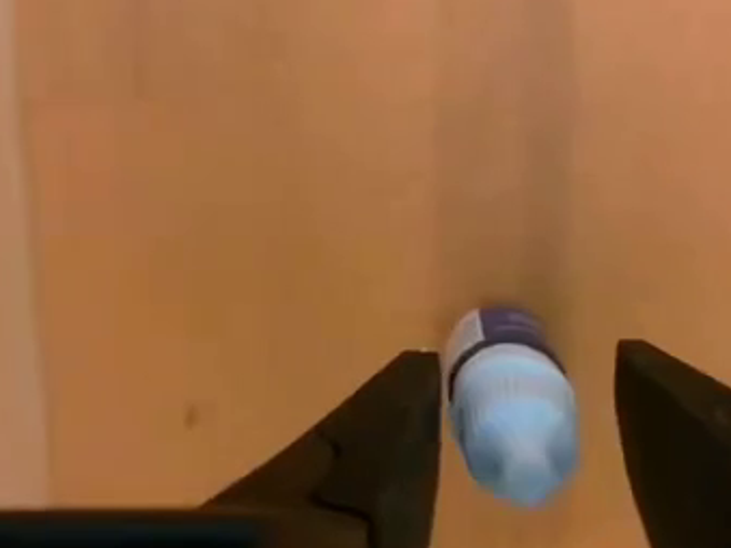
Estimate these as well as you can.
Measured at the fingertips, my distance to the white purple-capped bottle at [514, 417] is 0.7 in.
